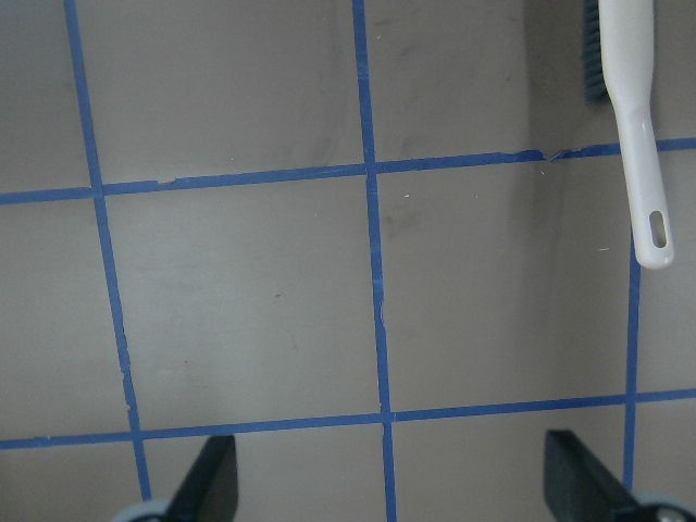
the surface at (258, 459) distance from viewpoint (cm) ... 49.9
which nearer the surface at (222, 41) or the surface at (386, 485) ... surface at (222, 41)
the surface at (26, 290) z-depth (cm) ... 46.7
the surface at (350, 153) to the surface at (26, 290) dist (cm) ... 32.7
